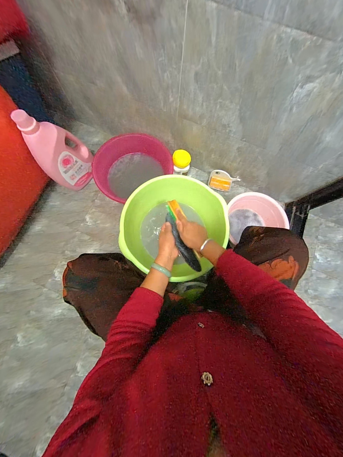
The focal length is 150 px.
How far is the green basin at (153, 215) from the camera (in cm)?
57.0
